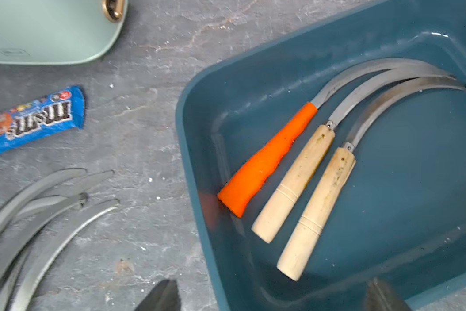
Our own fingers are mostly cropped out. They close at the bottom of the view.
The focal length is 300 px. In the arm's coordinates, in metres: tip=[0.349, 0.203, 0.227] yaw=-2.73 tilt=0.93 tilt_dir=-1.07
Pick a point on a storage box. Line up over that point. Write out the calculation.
Storage box: at (453, 192)
Going straight down, the gripper lands at: (298, 289)
Gap right in the picture ≈ 0.158 m
Gap up in the picture ≈ 0.084 m
Picture right, in the arm's axes = (cos(yaw), sin(yaw)) = (cos(-2.73), sin(-2.73)) = (-0.916, -0.400)
Picture up, in the arm's axes = (-sin(yaw), cos(yaw)) = (0.400, -0.916)
Move = gap right * picture right + gap up * picture up = 0.158 * (-0.916, -0.400) + 0.084 * (0.400, -0.916) = (-0.111, -0.140) m
Target = tip + move = (0.349, 0.203) + (-0.111, -0.140) = (0.238, 0.063) m
Length of the move = sqrt((-0.111)^2 + (-0.140)^2) = 0.179 m
Lined up to begin with (within 0.02 m)? 0.179 >= 0.02, so no
